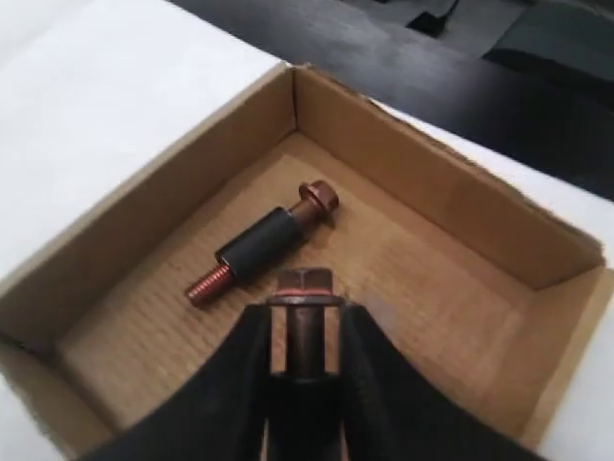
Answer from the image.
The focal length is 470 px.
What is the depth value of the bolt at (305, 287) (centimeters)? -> 11.4
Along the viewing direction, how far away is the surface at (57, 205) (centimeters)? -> 22.2
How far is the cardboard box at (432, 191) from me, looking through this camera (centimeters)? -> 20.7
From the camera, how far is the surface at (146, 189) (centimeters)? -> 19.2
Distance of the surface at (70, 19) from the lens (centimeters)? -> 28.4
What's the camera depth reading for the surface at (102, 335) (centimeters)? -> 19.3
